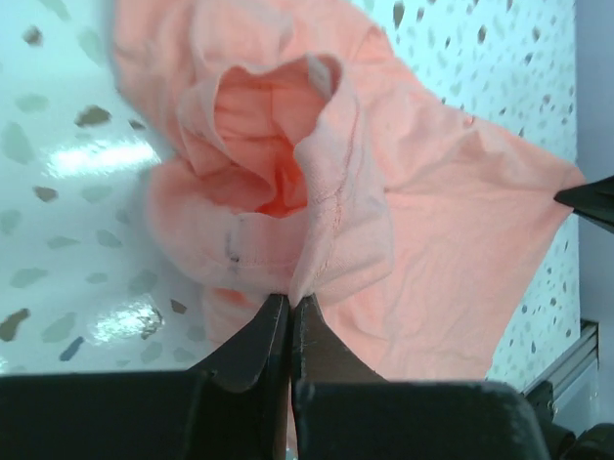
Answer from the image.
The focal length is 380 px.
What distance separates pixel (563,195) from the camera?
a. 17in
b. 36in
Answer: a
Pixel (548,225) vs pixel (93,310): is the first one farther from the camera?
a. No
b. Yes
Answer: b
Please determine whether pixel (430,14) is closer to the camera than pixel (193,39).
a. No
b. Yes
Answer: a
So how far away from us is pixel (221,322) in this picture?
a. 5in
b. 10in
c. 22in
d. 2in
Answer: b
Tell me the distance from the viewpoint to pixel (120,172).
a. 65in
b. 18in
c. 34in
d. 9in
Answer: d
